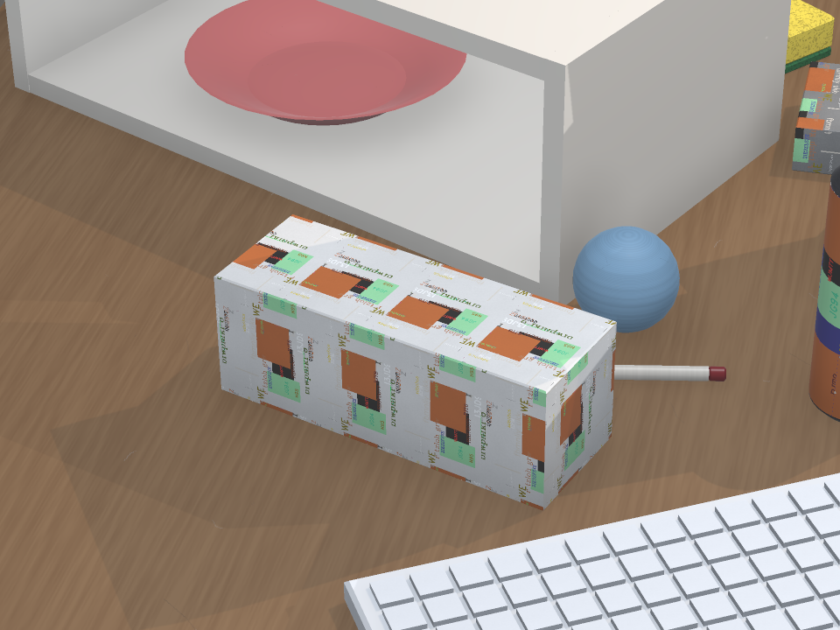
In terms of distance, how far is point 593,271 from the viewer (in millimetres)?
1240

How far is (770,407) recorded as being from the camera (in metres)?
1.213

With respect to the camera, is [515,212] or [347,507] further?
[515,212]

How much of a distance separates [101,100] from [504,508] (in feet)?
1.488

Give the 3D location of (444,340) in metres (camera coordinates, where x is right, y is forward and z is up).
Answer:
(0.012, 1.140, -0.012)

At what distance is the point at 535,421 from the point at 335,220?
290 millimetres

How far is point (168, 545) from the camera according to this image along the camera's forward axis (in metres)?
1.125

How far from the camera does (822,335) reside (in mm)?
1183

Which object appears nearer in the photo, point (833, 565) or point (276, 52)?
point (833, 565)

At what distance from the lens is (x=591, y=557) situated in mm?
1090

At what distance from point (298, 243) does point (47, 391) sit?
0.153 meters

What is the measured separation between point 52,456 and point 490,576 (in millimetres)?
245

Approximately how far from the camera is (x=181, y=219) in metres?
1.369

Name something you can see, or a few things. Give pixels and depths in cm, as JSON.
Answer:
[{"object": "plate", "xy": [314, 62], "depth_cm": 149.0}, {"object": "ball", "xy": [626, 277], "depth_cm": 123.2}]

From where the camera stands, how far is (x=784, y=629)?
104.8 centimetres

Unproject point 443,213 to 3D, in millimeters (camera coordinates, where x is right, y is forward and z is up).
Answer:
(13, 1347, 58)

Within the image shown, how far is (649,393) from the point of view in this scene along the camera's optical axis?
1224 millimetres

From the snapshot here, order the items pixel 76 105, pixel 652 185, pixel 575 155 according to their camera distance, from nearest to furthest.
pixel 575 155
pixel 652 185
pixel 76 105
